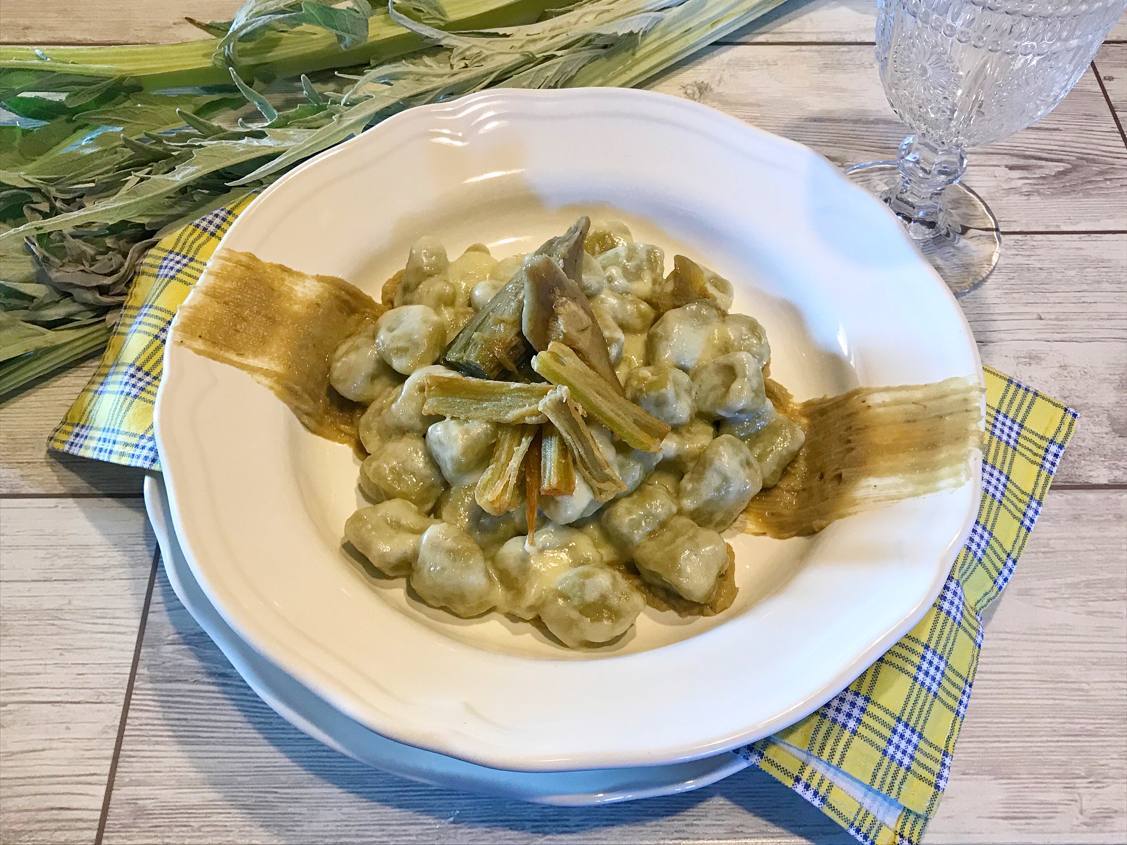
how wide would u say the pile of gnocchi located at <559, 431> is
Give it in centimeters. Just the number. 13.4
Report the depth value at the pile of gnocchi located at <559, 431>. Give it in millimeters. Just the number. 270
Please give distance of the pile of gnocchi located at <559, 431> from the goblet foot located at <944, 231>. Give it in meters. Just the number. 0.198
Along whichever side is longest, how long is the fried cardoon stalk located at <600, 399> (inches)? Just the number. 1.6
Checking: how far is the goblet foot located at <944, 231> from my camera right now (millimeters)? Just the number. 381
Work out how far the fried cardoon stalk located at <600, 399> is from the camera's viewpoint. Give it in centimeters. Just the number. 27.6
